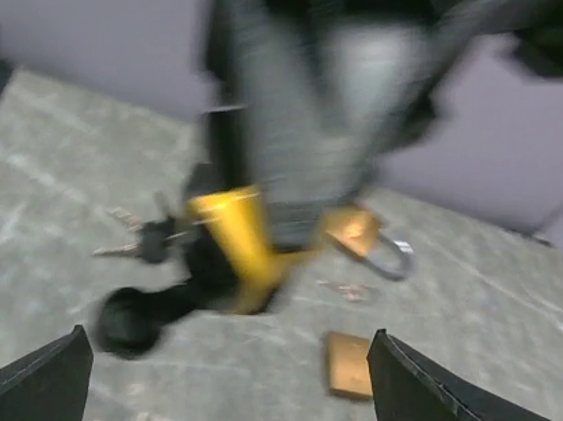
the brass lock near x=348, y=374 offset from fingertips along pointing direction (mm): 156
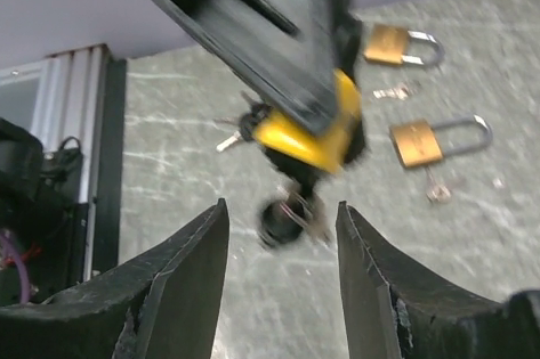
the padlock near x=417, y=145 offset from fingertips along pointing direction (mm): 267
